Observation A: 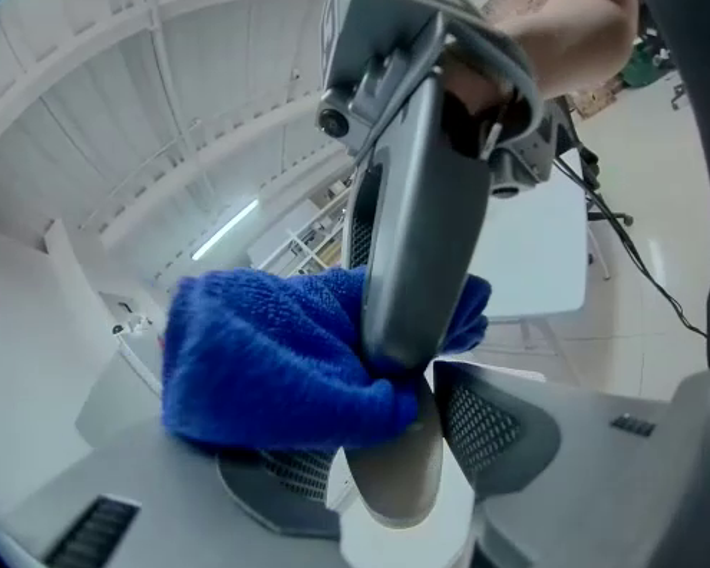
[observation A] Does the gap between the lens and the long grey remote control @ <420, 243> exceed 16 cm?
No

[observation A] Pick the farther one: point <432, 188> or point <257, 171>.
point <257, 171>

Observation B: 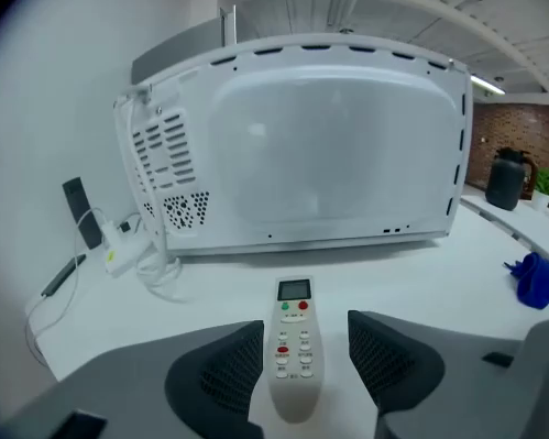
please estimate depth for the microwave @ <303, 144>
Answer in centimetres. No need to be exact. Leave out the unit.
14

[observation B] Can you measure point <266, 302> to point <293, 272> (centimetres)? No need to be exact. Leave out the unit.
5

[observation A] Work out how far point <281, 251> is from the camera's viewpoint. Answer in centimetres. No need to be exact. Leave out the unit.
334

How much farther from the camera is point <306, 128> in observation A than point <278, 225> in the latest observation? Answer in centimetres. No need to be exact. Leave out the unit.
259

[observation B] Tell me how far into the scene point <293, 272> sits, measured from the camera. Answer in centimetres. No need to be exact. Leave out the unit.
20

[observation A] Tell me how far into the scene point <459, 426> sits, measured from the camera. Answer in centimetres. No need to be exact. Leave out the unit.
7

